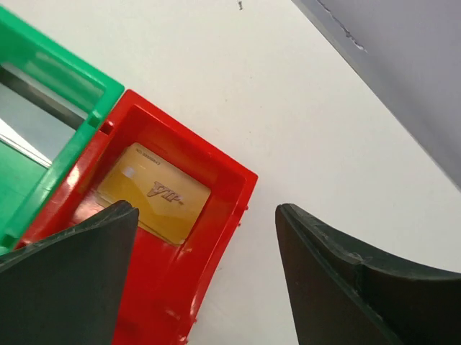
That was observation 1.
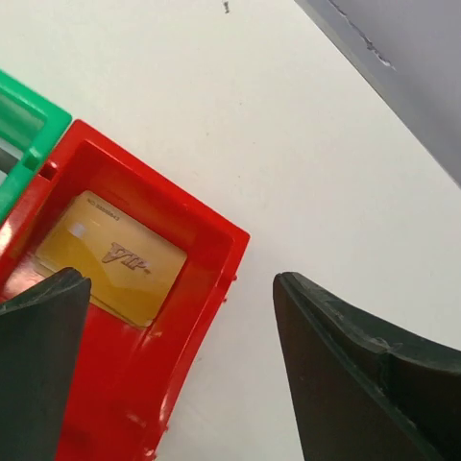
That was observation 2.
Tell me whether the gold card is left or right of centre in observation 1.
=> left
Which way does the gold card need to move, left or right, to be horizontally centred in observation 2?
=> right
